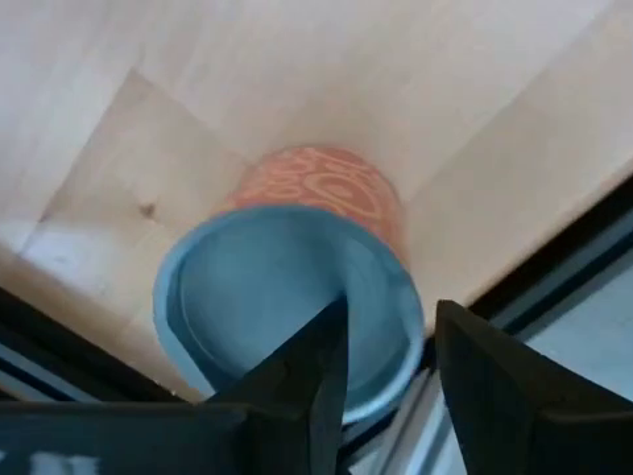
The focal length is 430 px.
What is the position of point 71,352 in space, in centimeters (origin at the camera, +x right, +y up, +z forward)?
(-10.2, -4.8, 18.6)

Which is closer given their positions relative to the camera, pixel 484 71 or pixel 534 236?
pixel 484 71

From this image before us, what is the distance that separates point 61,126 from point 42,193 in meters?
0.028

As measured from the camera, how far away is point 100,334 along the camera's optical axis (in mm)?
190

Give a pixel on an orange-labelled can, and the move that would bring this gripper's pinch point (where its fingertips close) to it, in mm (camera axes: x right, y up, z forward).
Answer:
(307, 251), offset (-21, 17, -4)

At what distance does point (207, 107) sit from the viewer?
141 mm

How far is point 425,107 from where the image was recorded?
133mm

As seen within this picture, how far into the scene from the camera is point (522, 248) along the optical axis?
0.494 ft

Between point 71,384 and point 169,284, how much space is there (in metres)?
0.115

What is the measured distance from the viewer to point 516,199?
0.468 feet

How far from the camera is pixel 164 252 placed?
168 millimetres

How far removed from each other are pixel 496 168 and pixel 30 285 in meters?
0.186

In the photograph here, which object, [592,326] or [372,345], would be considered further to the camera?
[592,326]

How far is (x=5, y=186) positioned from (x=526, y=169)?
0.603ft

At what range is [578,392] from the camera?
0.058 m

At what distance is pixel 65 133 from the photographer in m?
0.151

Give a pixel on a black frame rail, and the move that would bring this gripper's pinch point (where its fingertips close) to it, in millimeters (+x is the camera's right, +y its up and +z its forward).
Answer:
(584, 251), offset (78, 15, 38)

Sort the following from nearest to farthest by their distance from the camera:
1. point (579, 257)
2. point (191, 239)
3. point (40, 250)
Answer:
point (191, 239) < point (579, 257) < point (40, 250)

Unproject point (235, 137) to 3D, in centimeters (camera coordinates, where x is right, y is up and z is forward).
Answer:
(-2.7, 3.3, 14.5)
